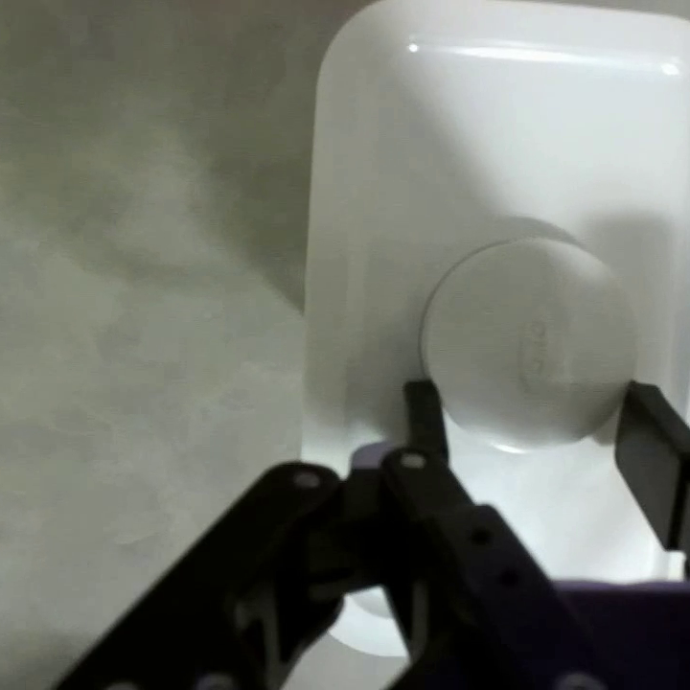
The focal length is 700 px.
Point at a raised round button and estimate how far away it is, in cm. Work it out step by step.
Location: (529, 336)
Opposite edges: (423, 365), (634, 323)
Apparent size = √((634 - 423)² + (365 - 323)²) = 215 px
Actual size ≈ 5.1 cm
Distance from the camera = focal length · actual size / apparent size = 700 · 5.1 / 215 = 16.6 cm
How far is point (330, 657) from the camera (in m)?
0.416
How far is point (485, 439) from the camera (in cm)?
16.7
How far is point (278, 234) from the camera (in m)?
0.380
